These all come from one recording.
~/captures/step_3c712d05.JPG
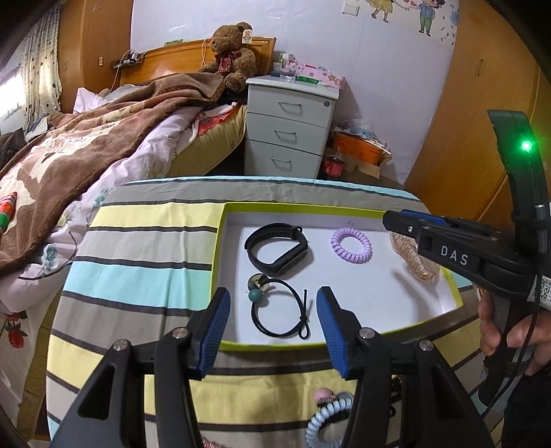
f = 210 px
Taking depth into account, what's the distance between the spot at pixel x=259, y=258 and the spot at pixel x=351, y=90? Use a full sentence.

The spot at pixel x=351, y=90 lies at a distance from the spot at pixel x=259, y=258 of about 1.290m.

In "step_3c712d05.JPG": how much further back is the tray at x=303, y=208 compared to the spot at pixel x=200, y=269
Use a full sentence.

From the viewpoint, the tray at x=303, y=208 is farther than the spot at pixel x=200, y=269 by approximately 0.038m.

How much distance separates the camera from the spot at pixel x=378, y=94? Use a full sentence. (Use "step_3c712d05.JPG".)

From the look of it, the spot at pixel x=378, y=94 is 0.951m from the camera.

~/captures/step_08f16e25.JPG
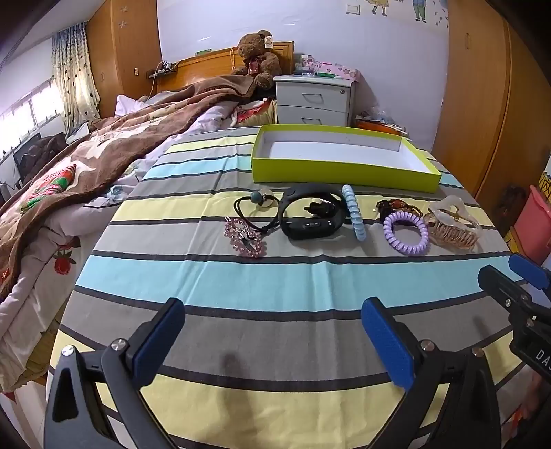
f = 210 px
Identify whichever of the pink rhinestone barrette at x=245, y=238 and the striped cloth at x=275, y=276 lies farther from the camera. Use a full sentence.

In this photo, of the pink rhinestone barrette at x=245, y=238 and the striped cloth at x=275, y=276, the more distant one is the pink rhinestone barrette.

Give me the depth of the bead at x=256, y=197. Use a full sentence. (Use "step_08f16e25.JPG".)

The bead at x=256, y=197 appears at a camera distance of 0.224m.

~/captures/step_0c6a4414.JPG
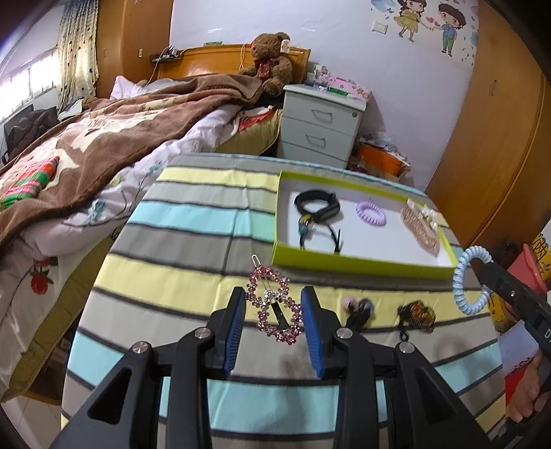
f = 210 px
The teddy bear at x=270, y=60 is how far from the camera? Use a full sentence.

The camera sees the teddy bear at x=270, y=60 at a depth of 0.885m.

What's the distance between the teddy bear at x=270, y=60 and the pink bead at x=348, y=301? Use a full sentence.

The teddy bear at x=270, y=60 and the pink bead at x=348, y=301 sit about 1.260m from each other.

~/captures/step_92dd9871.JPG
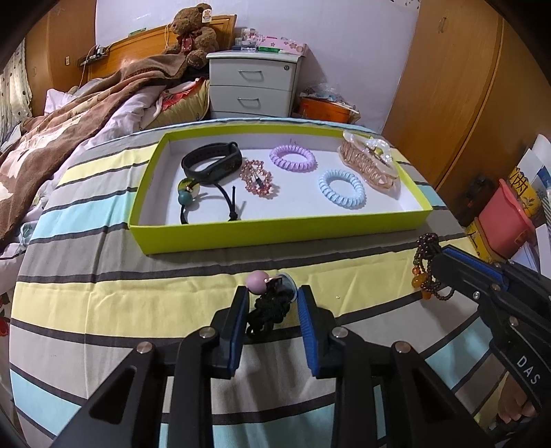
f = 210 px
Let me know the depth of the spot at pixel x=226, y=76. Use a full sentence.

The distance from the camera to the spot at pixel x=226, y=76 is 0.734m.

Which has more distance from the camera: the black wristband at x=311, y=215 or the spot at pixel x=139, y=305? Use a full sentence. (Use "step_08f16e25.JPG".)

Comparing the spot at pixel x=139, y=305 with the black wristband at x=311, y=215, the object at greater depth is the black wristband at x=311, y=215.

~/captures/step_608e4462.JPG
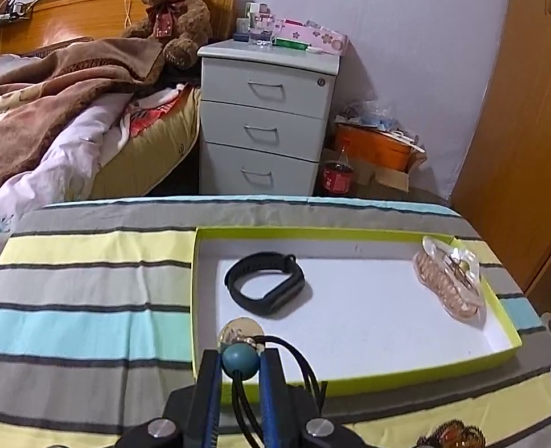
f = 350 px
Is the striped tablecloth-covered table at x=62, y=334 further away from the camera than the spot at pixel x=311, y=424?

Yes

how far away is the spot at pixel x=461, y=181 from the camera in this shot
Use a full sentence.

The camera depth at the spot at pixel x=461, y=181 is 1.352m.

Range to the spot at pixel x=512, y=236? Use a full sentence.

From the look of it, the spot at pixel x=512, y=236 is 0.844m from the camera.

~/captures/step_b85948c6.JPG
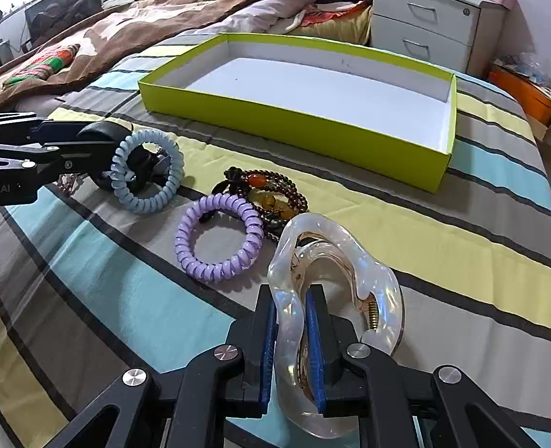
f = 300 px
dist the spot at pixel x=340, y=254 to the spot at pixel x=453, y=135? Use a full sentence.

The vector from the spot at pixel x=340, y=254 to the spot at pixel x=453, y=135 has a length of 0.121m.

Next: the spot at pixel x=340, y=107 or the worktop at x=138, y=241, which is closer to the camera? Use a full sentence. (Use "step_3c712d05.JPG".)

Of the worktop at x=138, y=241 and the spot at pixel x=340, y=107, the one nearer the lens is the worktop at x=138, y=241.

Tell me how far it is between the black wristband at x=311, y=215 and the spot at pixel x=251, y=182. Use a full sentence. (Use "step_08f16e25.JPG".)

The direct distance between the black wristband at x=311, y=215 and the spot at pixel x=251, y=182 works out to 0.099m.

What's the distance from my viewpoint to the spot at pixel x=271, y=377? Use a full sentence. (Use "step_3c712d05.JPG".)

Seen from the camera, the spot at pixel x=271, y=377 lies at a depth of 0.146m.

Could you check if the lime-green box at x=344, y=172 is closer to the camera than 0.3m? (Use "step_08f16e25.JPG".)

Yes

